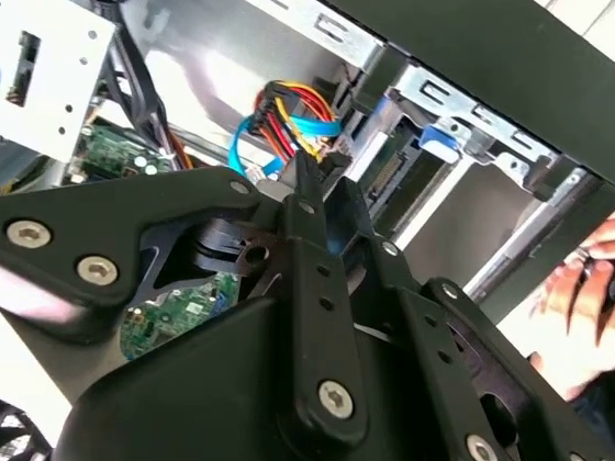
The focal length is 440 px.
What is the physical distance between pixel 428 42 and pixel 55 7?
13.0cm

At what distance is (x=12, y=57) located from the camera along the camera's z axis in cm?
15.0

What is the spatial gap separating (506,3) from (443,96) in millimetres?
36

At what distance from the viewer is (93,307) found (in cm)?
6.3

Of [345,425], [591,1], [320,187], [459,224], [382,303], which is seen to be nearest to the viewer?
[345,425]

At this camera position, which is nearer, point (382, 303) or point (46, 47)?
point (382, 303)

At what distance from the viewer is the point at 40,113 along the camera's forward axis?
6.32 inches

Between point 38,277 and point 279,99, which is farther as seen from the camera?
point 279,99

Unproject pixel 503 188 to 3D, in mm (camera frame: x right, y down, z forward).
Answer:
(113, -25, 254)

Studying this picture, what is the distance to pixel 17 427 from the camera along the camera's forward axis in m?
0.34

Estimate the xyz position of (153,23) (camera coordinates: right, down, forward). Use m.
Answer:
(-0.088, -0.118, 0.239)

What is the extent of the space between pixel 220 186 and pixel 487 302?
0.16 meters

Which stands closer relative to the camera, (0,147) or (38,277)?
(38,277)

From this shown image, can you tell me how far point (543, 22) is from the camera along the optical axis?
5.96 inches

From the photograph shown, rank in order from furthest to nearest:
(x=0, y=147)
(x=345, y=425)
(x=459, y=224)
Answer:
(x=459, y=224)
(x=0, y=147)
(x=345, y=425)

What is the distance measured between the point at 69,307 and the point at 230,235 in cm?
5.3

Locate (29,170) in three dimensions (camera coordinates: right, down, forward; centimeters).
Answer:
(-21.2, -4.5, 31.8)

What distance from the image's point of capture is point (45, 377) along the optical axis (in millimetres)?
61

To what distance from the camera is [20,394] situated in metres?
0.07

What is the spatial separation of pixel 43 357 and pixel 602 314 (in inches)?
18.22

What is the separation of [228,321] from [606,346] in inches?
17.28

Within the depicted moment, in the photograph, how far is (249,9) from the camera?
293mm

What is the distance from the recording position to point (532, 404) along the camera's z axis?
0.302 feet
